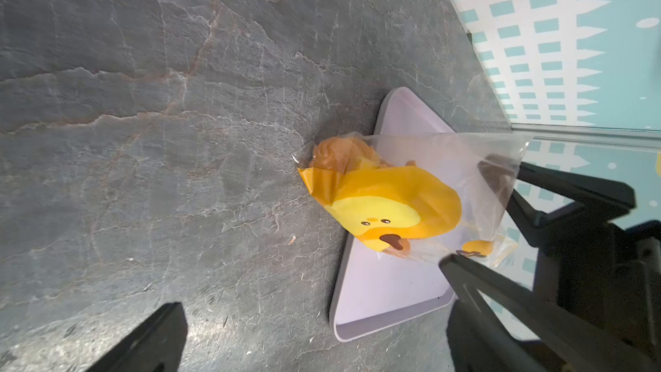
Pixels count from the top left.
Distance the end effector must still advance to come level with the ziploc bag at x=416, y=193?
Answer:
10.1 cm
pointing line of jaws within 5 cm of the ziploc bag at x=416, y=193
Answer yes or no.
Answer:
no
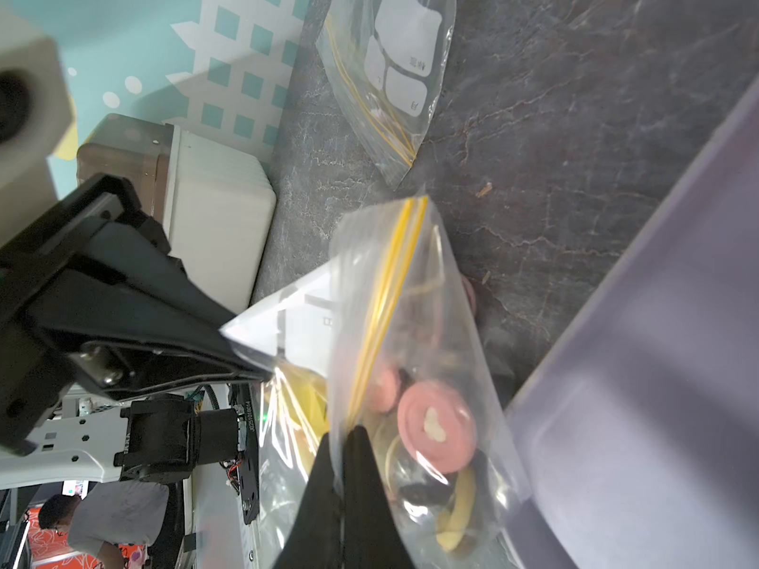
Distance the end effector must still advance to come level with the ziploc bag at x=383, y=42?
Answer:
15.3 cm
